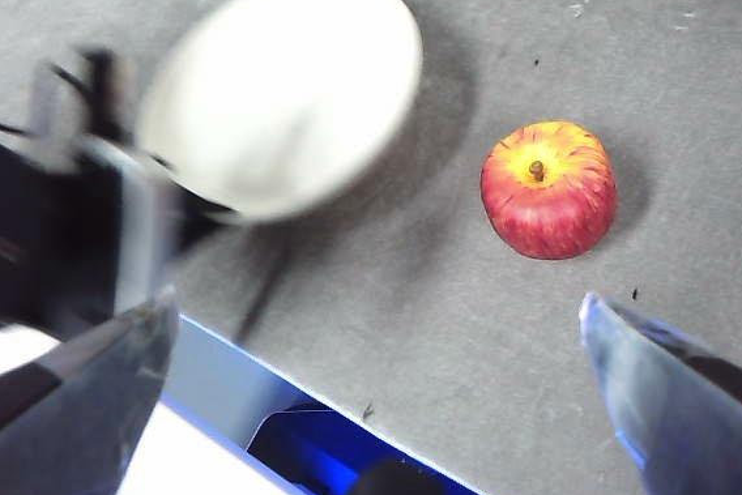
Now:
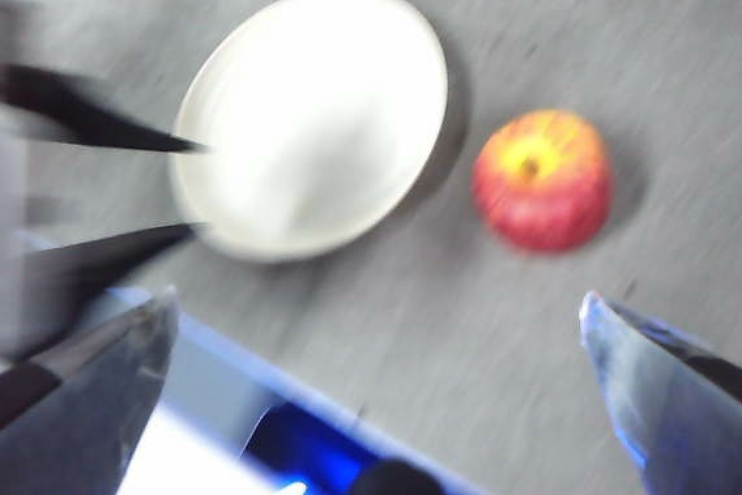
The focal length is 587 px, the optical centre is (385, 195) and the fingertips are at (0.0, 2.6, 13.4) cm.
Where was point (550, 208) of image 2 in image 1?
[556, 212]
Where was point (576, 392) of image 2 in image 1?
[581, 393]
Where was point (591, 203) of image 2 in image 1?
[595, 209]
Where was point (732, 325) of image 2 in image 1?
[735, 330]
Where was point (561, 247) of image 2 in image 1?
[566, 251]
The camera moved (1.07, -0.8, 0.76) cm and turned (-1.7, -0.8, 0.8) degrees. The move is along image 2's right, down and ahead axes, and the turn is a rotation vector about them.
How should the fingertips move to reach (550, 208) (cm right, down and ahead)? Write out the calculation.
Same point in image 1: (556, 212)
Lens distortion: small
With the camera's turn undone = (556, 212) rotated by (1.7, 0.8, -0.8) degrees = (565, 192)
Parallax in y = 192 - 208 = -16 px
Pixels from centre = 192 - 195 = -3 px
Depth = (focal length · move down - pixels from centre · move ahead) / parallax = (587 · (-0.8) - (-3) · 0.76) / (-16) = (-469.6 - (-2.28)) / (-16) = -467.32 / (-16) = 29.2 cm
Right of the camera = (x - centre x) · depth / focal length = (550 - 385) · 29.2 / 587 = 8.2 cm
Down from the camera = (y - centre y) · depth / focal length = (208 - 195) · 29.2 / 587 = 0.6 cm
Offset = (right, down, depth) - fingertips = (8.2, 0.6, 29.2) - (0.0, 2.6, 13.4) = (8.2, -2.0, 15.8) cm
Would closing now pinch that exact spot? no
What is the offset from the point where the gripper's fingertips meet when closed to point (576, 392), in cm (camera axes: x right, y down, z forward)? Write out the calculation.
Same point in image 1: (581, 393)
Lens distortion: small
With the camera's turn undone = (581, 393) rotated by (1.7, 0.8, -0.8) degrees = (591, 372)
Parallax in y = 372 - 392 = -20 px
Pixels from centre = 372 - 195 = 177 px
Depth = (focal length · move down - pixels from centre · move ahead) / parallax = (587 · (-0.8) - 177 · 0.76) / (-20) = (-469.6 - 134.52) / (-20) = -604.12 / (-20) = 30.2 cm
Right of the camera = (x - centre x) · depth / focal length = (576 - 385) · 30.2 / 587 = 9.8 cm
Down from the camera = (y - centre y) · depth / focal length = (392 - 195) · 30.2 / 587 = 10.1 cm
Offset = (right, down, depth) - fingertips = (9.8, 10.1, 30.2) - (0.0, 2.6, 13.4) = (9.8, 7.5, 16.8) cm
Would closing now pinch that exact spot? no
